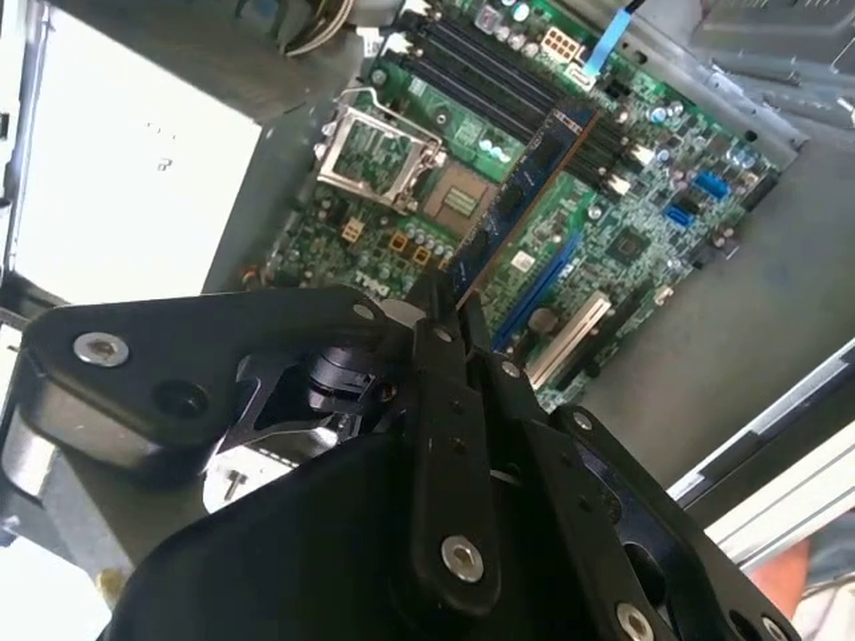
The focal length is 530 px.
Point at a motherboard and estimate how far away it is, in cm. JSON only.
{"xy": [648, 200], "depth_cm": 33.1}
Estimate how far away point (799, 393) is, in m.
0.216
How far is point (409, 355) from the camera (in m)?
0.114
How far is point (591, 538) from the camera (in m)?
0.074
